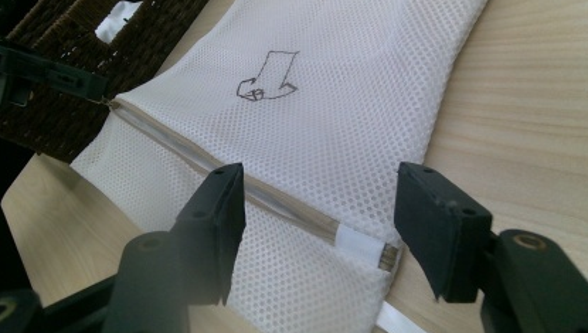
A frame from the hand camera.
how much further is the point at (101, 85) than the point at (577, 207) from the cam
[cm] 16.9 cm.
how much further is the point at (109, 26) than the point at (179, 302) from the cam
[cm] 33.3 cm.
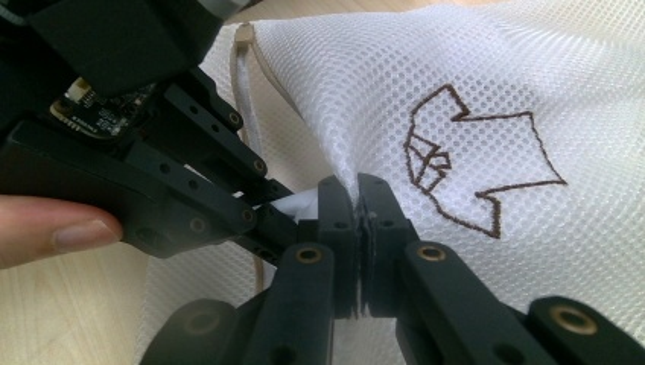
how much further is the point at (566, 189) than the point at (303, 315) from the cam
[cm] 9.9 cm.
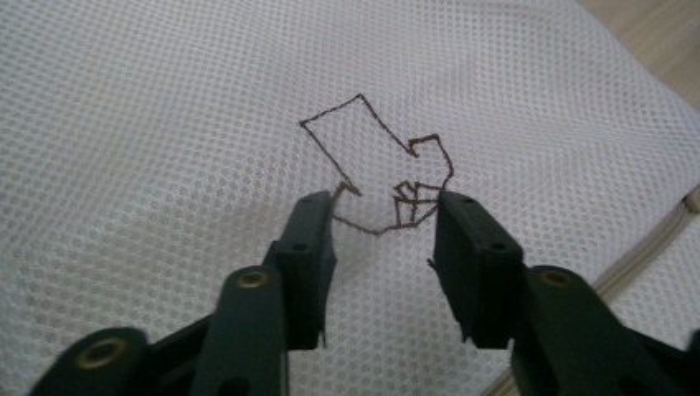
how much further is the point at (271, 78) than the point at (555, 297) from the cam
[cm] 10.7 cm.
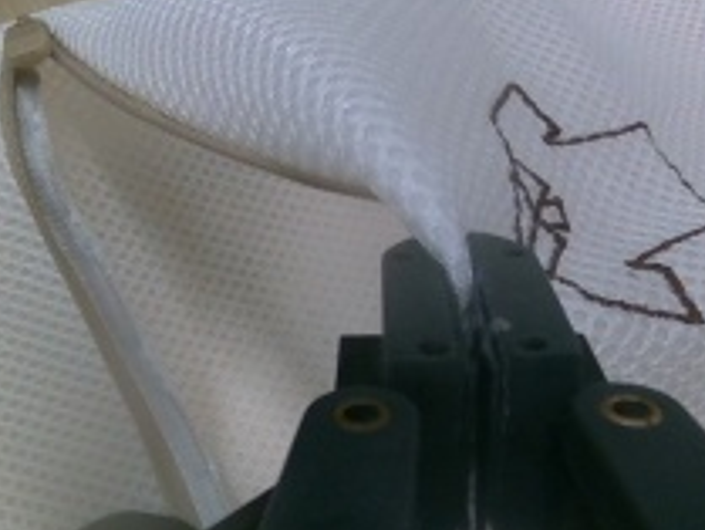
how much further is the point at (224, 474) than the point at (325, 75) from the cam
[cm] 3.7 cm.
